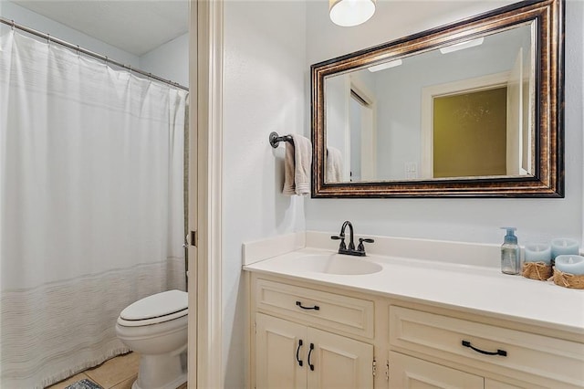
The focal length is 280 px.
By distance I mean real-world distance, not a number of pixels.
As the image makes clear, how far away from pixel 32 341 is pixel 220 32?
1963 mm

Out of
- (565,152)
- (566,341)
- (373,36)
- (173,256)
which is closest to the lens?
(566,341)

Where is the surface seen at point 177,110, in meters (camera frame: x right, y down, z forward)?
(-0.95, -0.69, 2.34)

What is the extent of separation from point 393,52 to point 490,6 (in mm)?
423

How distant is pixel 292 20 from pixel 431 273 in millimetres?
1553

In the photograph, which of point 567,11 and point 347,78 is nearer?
point 567,11

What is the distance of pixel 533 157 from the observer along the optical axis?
3.74 ft

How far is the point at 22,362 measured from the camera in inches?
61.3

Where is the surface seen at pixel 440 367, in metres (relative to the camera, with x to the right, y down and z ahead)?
(0.45, 0.53, 0.86)

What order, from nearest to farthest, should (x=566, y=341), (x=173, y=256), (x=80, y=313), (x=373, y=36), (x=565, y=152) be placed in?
(x=566, y=341) → (x=565, y=152) → (x=373, y=36) → (x=80, y=313) → (x=173, y=256)

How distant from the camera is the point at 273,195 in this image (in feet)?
4.89

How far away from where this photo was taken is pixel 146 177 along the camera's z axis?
216 cm

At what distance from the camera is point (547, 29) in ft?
3.68

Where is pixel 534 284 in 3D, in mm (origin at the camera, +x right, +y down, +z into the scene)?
(865, 321, 1005)

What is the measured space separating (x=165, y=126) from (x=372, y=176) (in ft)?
5.62

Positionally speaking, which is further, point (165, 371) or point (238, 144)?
point (165, 371)

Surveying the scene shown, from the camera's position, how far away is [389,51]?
148 centimetres

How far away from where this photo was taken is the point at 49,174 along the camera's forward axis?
171 cm

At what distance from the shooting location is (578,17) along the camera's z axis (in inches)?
42.8

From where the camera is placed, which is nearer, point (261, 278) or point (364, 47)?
point (261, 278)

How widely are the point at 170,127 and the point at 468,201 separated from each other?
216 centimetres

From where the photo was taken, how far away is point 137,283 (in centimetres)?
211

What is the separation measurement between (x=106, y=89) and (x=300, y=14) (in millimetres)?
1424
